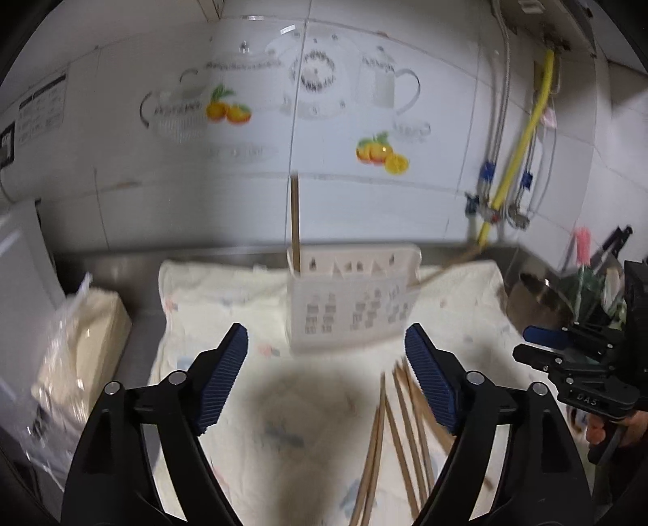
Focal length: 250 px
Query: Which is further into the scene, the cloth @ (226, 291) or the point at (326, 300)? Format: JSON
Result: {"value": "cloth @ (226, 291)"}
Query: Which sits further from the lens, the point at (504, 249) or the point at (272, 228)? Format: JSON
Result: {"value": "point at (504, 249)"}
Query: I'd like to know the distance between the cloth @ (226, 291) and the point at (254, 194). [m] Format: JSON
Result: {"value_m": 0.155}
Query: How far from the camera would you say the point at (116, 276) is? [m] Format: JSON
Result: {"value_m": 0.318}
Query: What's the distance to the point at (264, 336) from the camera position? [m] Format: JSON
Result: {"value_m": 0.362}
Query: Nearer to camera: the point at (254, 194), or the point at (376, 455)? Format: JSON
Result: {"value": "point at (376, 455)"}
